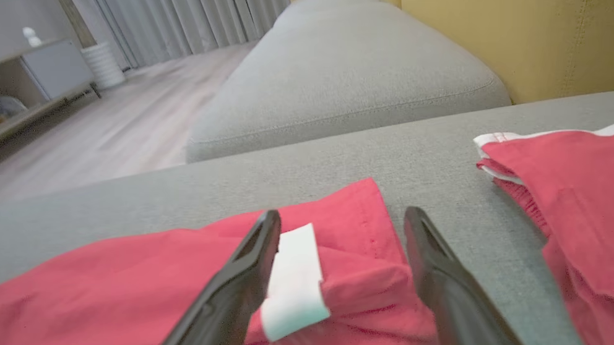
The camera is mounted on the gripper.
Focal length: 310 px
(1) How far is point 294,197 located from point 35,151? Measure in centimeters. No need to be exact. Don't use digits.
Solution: two hundred thirty-four centimetres
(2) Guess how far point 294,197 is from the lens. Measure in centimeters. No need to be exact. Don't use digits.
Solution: twenty-four centimetres
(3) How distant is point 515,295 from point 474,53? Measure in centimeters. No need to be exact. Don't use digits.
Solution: sixty-two centimetres
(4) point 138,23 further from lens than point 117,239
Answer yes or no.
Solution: yes
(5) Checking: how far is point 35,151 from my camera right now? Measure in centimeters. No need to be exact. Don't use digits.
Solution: one hundred ninety-four centimetres
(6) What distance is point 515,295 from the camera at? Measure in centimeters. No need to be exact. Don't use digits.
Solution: thirteen centimetres
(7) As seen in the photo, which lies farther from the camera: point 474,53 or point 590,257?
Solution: point 474,53
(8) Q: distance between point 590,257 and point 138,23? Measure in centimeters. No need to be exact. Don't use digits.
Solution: four hundred eleven centimetres
